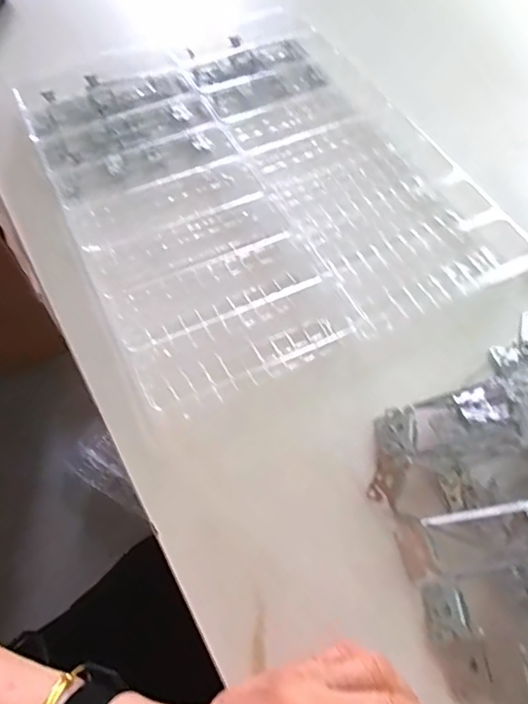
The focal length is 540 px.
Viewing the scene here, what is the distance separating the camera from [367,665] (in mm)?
281

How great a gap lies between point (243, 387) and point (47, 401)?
0.983 metres

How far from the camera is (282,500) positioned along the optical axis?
0.363m

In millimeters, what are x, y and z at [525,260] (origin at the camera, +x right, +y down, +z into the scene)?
(205, -72, 425)

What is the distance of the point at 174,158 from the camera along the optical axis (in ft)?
1.692

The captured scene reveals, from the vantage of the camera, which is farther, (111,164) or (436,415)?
(111,164)

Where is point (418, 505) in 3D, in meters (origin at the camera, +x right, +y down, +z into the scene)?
(0.101, 0.101, 0.355)

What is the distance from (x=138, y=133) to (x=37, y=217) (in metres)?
0.136

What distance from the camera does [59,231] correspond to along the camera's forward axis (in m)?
0.458

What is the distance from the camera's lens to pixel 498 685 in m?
0.299

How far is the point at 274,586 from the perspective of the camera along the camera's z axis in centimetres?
34.5

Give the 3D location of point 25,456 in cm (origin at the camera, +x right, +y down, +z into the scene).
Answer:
(-57.2, 25.2, 128.3)

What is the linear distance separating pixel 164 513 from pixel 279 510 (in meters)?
0.075

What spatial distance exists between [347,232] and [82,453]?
0.789 m

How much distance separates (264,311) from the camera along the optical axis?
16.67 inches

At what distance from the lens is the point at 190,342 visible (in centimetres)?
40.6

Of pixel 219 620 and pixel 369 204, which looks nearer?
pixel 219 620

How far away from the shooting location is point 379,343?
1.371 ft

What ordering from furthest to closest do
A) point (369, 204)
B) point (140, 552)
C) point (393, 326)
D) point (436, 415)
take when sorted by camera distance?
1. point (140, 552)
2. point (369, 204)
3. point (393, 326)
4. point (436, 415)

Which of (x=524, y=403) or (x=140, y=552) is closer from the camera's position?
(x=524, y=403)

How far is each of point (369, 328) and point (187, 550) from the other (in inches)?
8.37

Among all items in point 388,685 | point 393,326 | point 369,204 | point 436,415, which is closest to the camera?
point 388,685

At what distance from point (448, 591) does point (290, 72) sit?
0.512 metres
